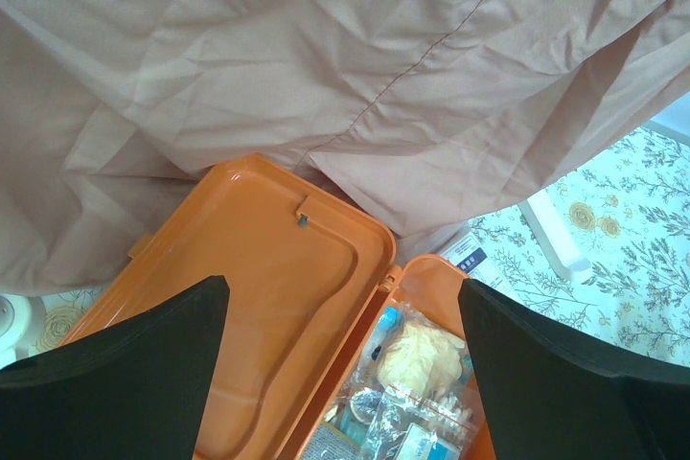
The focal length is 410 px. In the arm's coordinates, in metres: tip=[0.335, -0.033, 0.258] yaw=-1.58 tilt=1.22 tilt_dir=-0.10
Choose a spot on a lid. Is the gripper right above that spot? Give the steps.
Lid: at (260, 229)
Going straight down, the gripper lands at: (295, 331)
Gap right in the picture ≈ -0.030 m
Gap up in the picture ≈ 0.079 m
Picture right, in the arm's axes = (cos(yaw), sin(yaw)) = (cos(-1.58), sin(-1.58)) = (-0.009, -1.000)
Picture up, in the arm's axes = (-sin(yaw), cos(yaw)) = (1.000, -0.009)
Move = gap right * picture right + gap up * picture up = -0.030 * (-0.009, -1.000) + 0.079 * (1.000, -0.009) = (0.079, 0.029) m
New position = tip + move = (0.335, -0.033) + (0.079, 0.029) = (0.414, -0.004) m
Distance to move = sqrt(0.079^2 + 0.029^2) = 0.084 m
Lined up (within 0.02 m)? 0.084 >= 0.02, so no
